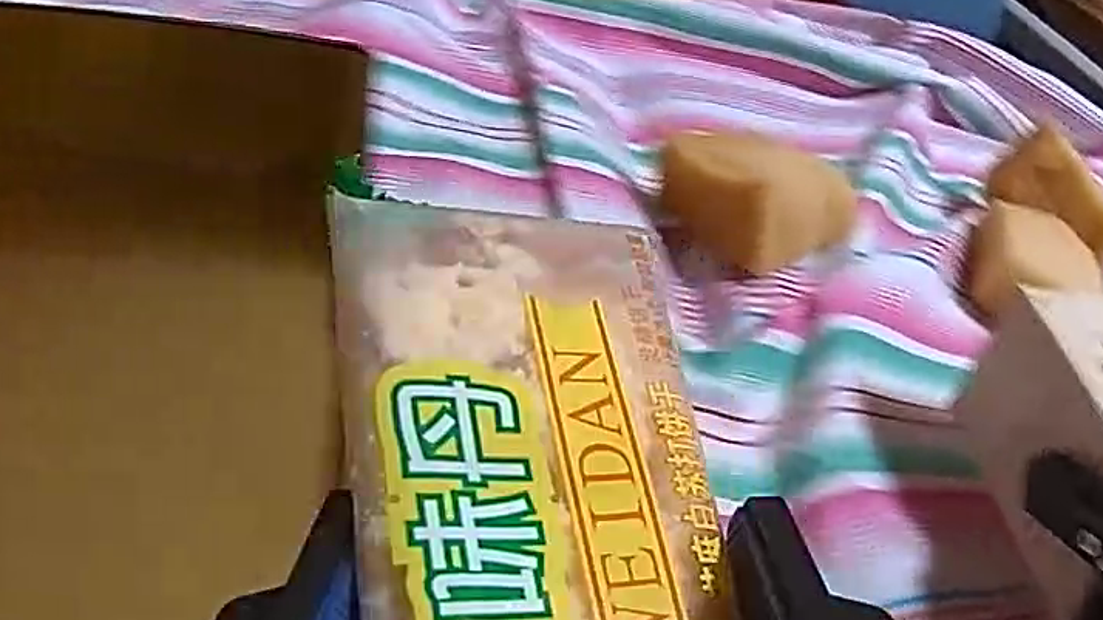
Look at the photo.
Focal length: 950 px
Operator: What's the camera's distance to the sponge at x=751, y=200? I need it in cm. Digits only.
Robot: 33.5
